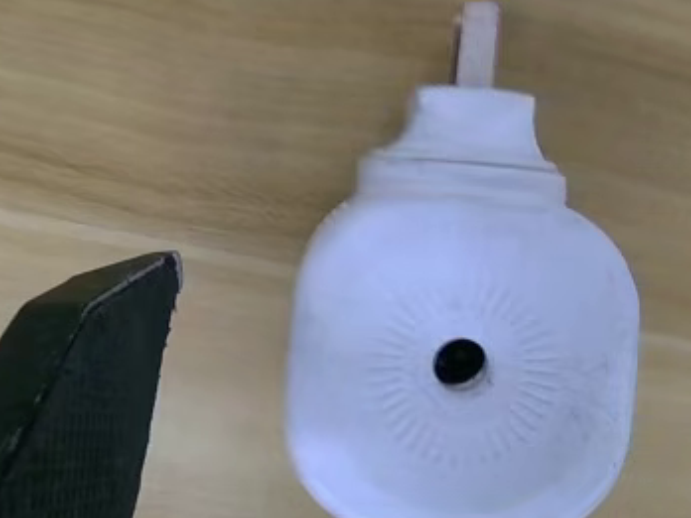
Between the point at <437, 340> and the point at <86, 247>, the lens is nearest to the point at <437, 340>.
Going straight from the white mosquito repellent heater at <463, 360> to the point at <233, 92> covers 0.077 meters.
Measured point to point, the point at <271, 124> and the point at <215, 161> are 0.014 meters apart.
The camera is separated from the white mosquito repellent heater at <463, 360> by 0.114 meters.
